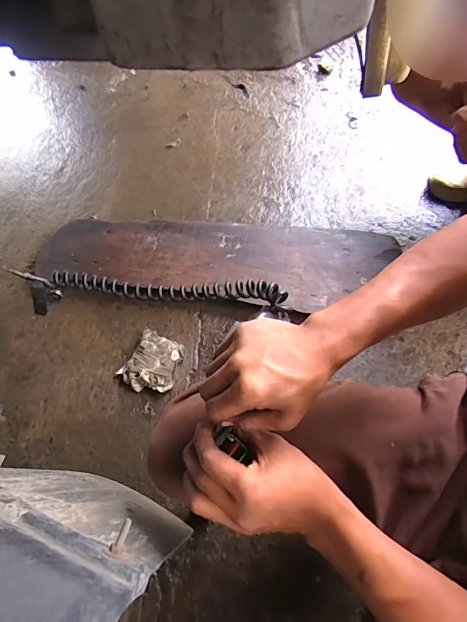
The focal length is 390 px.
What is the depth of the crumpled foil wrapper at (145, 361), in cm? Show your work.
Opposite edges: (166, 338), (137, 392)
Physical size ≈ 13.7 cm
Apparent size = √((166 - 137)² + (392 - 338)²) = 61 px
Depth = focal length · physical size / apparent size = 390 · 13.7 / 61 = 87.6 cm
